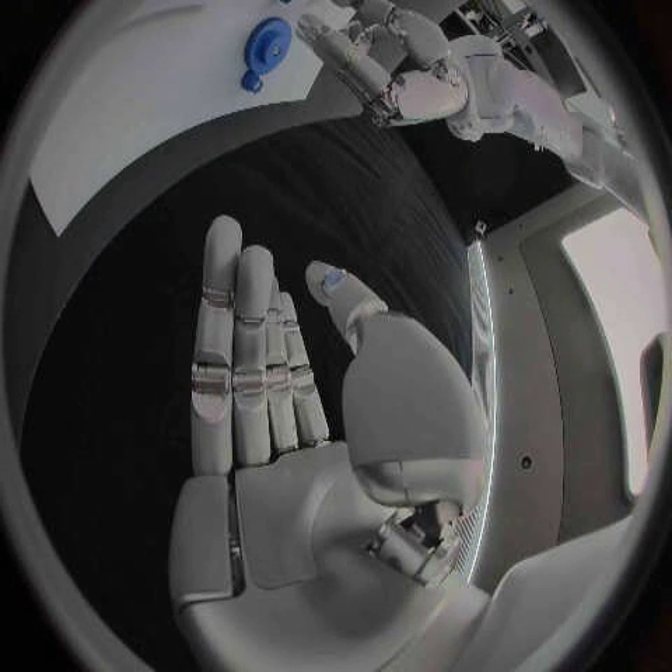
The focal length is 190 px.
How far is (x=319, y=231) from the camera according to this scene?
0.787 meters

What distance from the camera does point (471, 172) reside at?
1.738 meters

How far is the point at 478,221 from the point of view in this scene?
2130 mm

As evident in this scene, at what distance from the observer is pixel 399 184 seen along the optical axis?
1394mm

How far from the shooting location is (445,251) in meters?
1.723

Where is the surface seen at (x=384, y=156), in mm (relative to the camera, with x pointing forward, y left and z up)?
(1368, -484, 1296)

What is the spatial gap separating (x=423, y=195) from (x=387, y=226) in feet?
3.598

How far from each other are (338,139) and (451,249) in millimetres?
1653

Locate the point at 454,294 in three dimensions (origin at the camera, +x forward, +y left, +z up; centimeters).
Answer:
(161.6, -122.7, 31.8)

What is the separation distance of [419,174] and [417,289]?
1.544 m

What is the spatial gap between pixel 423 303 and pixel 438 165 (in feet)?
6.809

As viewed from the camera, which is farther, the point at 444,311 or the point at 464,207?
the point at 464,207

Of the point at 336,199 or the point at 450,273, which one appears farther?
the point at 450,273

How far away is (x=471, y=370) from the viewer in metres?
1.560

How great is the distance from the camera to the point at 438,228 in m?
1.749

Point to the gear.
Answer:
[266,49]

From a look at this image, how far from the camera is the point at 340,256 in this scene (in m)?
0.827
